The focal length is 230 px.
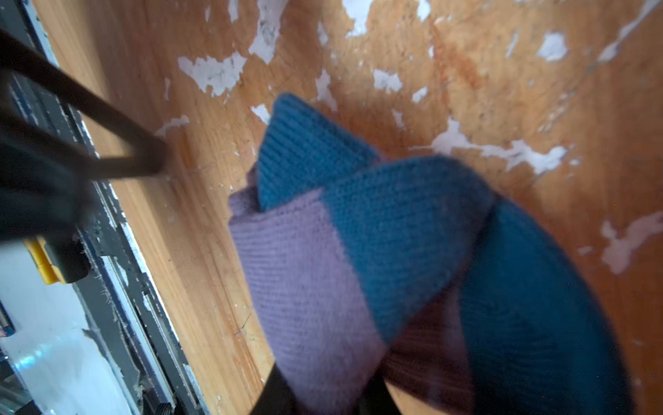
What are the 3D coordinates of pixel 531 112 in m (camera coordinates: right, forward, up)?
(0.060, 0.067, 0.024)

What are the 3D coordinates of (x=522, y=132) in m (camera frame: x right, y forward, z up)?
(0.059, 0.069, 0.019)

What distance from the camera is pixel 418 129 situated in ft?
0.260

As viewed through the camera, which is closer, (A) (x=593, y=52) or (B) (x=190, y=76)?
(A) (x=593, y=52)

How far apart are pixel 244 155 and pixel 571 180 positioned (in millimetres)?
118

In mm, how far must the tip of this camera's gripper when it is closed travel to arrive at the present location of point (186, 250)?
98

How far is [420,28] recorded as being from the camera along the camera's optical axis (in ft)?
0.237

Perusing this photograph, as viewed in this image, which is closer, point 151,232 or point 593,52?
point 593,52

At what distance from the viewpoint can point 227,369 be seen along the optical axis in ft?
0.515

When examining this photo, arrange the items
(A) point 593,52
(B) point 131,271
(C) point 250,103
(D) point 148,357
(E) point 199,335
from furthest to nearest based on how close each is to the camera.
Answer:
(D) point 148,357 > (B) point 131,271 > (E) point 199,335 > (C) point 250,103 > (A) point 593,52

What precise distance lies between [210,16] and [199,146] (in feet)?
0.174

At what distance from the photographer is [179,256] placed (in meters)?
0.146

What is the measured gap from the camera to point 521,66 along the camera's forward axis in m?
0.066

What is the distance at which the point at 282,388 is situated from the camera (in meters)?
0.062

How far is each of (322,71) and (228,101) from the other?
0.047 metres

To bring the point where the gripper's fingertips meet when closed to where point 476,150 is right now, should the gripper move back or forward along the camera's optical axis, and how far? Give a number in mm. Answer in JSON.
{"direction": "back", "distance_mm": 20}

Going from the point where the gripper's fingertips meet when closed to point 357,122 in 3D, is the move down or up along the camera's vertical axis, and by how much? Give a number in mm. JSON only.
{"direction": "up", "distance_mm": 78}

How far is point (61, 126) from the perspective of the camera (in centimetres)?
16.7

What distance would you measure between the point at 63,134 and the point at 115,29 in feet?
0.339

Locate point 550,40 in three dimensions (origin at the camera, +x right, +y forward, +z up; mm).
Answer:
(61, 62, 40)

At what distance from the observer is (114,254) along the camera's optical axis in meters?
0.183

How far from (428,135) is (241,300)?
0.409 feet

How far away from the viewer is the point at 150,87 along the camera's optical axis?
12.0cm

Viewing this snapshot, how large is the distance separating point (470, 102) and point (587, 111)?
1.11 inches

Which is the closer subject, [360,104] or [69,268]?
[360,104]

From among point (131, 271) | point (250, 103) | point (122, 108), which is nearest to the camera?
point (250, 103)

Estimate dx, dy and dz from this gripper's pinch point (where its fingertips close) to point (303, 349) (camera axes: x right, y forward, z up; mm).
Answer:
(-4, -35, 15)
